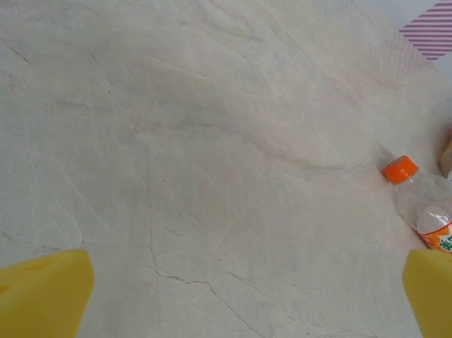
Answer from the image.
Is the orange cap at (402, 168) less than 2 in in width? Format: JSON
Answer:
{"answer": true}
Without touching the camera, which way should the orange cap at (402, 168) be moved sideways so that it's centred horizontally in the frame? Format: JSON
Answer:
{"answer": "left"}
